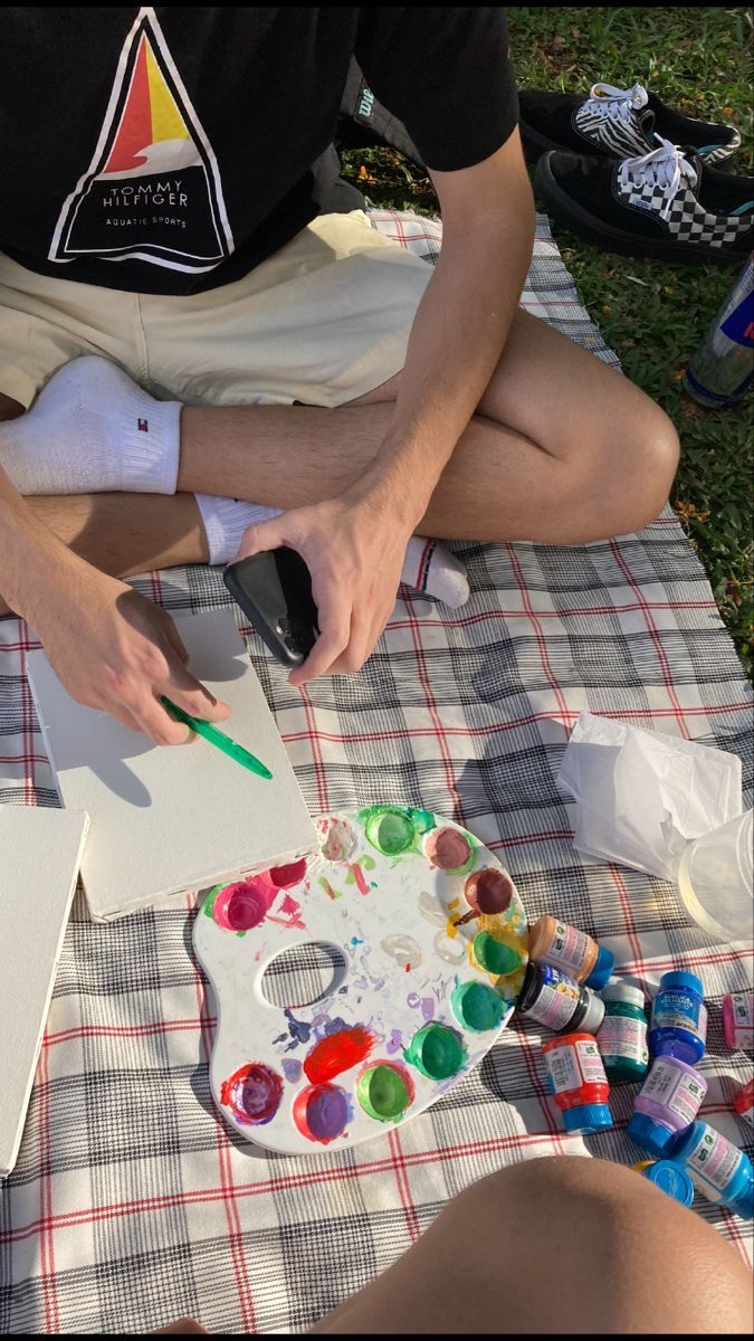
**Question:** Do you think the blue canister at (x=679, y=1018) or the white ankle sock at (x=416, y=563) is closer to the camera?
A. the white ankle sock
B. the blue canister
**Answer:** B

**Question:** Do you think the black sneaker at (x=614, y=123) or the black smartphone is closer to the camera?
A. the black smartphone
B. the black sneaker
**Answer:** A

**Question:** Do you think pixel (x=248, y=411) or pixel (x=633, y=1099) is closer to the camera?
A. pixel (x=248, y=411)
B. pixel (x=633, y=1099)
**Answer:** B

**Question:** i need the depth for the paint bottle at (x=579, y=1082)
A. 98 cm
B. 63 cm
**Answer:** A

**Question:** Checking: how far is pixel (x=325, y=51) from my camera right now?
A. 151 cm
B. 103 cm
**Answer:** B

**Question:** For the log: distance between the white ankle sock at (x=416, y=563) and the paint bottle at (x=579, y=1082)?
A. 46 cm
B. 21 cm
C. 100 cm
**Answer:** A

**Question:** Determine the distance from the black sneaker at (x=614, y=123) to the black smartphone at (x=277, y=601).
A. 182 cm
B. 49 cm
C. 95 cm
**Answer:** C

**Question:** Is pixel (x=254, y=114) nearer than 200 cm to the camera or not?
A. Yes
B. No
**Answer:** A

